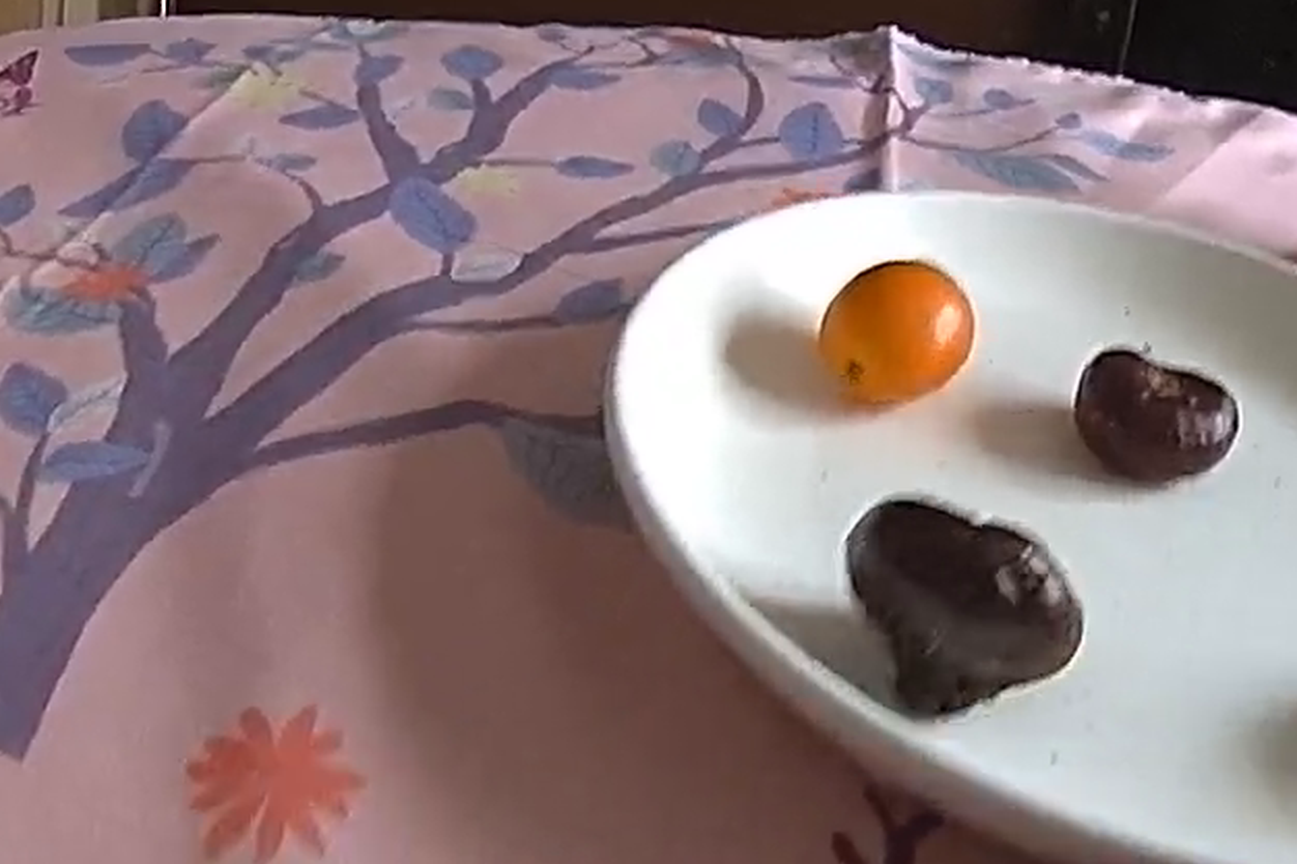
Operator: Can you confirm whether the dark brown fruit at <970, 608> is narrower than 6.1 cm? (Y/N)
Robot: Y.
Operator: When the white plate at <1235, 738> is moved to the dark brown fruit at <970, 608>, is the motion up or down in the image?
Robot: Up.
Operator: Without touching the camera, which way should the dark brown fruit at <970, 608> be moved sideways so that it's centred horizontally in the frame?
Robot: Left.
